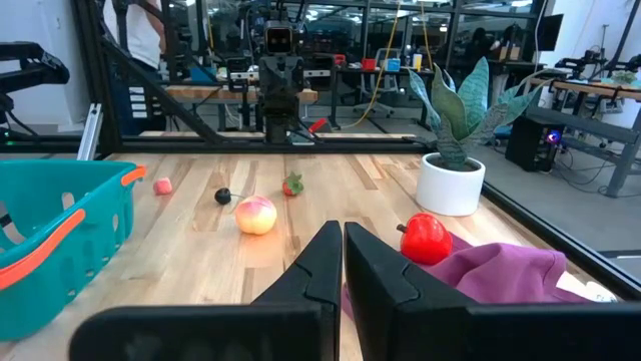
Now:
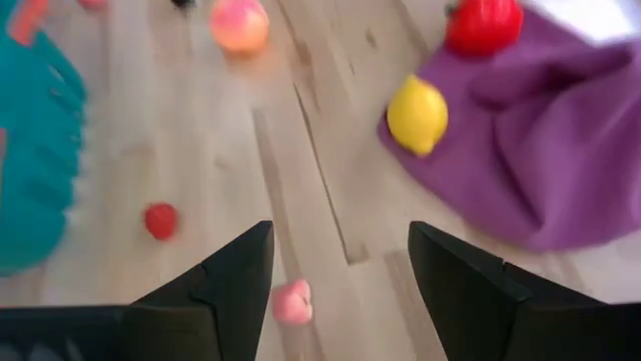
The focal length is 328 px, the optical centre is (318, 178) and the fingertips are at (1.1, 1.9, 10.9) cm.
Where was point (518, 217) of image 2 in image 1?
out of view
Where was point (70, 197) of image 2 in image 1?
[74, 297]
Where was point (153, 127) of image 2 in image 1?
[165, 266]
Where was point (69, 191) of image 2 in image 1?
[77, 292]
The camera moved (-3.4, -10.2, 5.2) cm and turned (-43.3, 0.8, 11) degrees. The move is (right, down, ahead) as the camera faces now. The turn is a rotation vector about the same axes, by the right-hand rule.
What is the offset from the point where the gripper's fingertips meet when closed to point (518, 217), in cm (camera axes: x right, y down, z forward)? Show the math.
Match in image 1: out of view, so can't triangulate
Depth by eye ≈ 22.6 cm
Right of the camera = (x - centre x) · depth / focal length = (518 - 318) · 22.6 / 328 = 13.8 cm
Down from the camera = (y - centre y) · depth / focal length = (217 - 178) · 22.6 / 328 = 2.7 cm
Offset = (right, down, depth) - fingertips = (13.8, 2.7, 22.6) - (1.1, 1.9, 10.9) = (12.7, 0.8, 11.7) cm
Between the fingers? no
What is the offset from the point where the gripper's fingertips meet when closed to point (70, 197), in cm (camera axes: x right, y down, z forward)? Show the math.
Match in image 1: (74, 297)
Lens distortion: small
Without the rotation = (74, 297) rotated by (43.3, -0.8, -11) degrees = (76, 85)
Shift in y = 85 - 197 = -112 px
Pixels from centre = 85 - 178 = -93 px
Depth = (focal length · move down - pixels from centre · move ahead) / shift = (328 · (-10.2) - (-93) · 5.2) / (-112) = (-3345.6 - (-483.6)) / (-112) = -2862 / (-112) = 25.6 cm
Right of the camera ≈ -19.7 cm
Down from the camera ≈ 1.5 cm
Offset = (right, down, depth) - fingertips = (-19.7, 1.5, 25.6) - (1.1, 1.9, 10.9) = (-20.8, -0.4, 14.7) cm
Between the fingers? no
